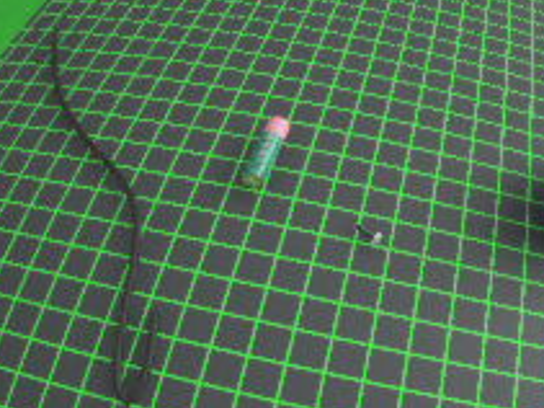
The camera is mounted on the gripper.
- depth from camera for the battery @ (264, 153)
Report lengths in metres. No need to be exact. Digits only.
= 0.37
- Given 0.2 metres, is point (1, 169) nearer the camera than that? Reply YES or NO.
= NO
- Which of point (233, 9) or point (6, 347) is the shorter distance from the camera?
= point (6, 347)
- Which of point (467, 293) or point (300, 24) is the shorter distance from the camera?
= point (467, 293)
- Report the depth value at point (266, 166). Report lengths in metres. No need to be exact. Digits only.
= 0.37
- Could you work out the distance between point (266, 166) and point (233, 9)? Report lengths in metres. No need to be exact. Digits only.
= 0.18
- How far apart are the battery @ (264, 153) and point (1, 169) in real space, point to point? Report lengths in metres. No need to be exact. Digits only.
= 0.19
